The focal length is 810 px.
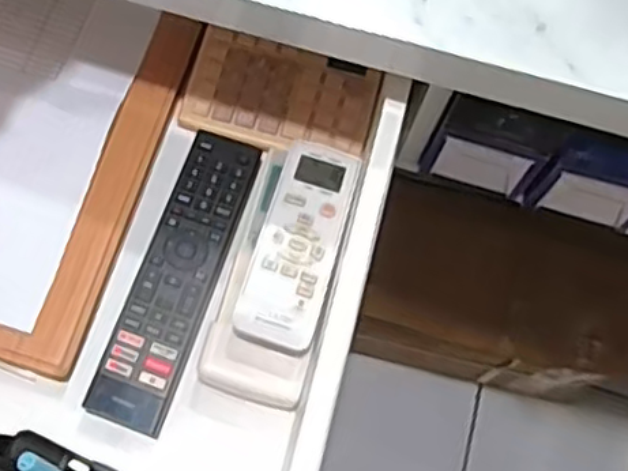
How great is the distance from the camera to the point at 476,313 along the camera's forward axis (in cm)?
95.7

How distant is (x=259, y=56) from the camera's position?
56.6 centimetres

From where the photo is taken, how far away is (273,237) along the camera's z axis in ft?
1.606

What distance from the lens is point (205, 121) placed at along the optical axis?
0.551 m

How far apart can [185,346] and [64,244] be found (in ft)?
0.336

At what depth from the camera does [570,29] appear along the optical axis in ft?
1.429

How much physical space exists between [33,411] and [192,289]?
121 millimetres

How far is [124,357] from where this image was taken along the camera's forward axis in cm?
48.4

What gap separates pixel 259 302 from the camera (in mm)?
476

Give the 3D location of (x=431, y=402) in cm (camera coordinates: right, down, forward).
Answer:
(15.2, 22.1, 115.9)

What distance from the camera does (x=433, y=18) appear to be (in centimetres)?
43.2

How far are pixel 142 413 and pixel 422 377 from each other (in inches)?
29.08

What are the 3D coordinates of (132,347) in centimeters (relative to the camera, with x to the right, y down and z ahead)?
(-11.0, 6.7, 48.7)

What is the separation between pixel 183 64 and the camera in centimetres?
56.3

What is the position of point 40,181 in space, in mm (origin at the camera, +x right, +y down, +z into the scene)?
(-179, -35, 509)

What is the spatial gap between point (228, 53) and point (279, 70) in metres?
0.039

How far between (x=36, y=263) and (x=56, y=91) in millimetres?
119

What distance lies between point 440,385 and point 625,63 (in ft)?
2.594
